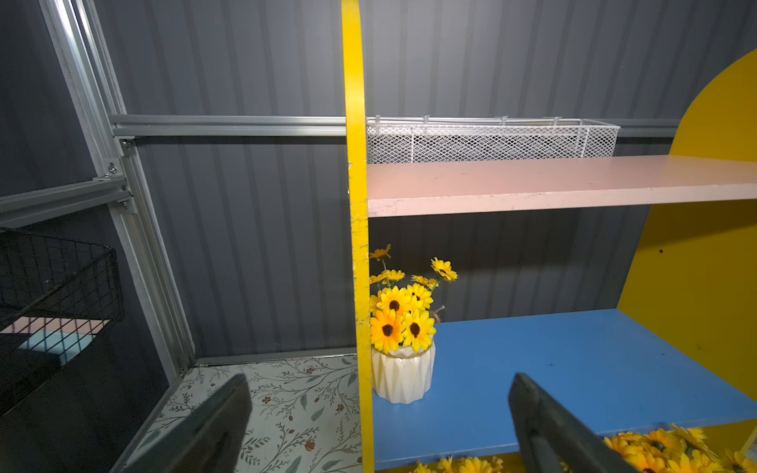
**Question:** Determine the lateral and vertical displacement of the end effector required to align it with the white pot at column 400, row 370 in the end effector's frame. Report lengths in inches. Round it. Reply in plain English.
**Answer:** The alignment correction needed for the white pot at column 400, row 370 in gripper coordinates is 1 in to the right and 7 in down.

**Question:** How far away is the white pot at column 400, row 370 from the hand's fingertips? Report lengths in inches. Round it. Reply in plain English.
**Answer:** Distance from the claw tips to the white pot is estimated at 10 in.

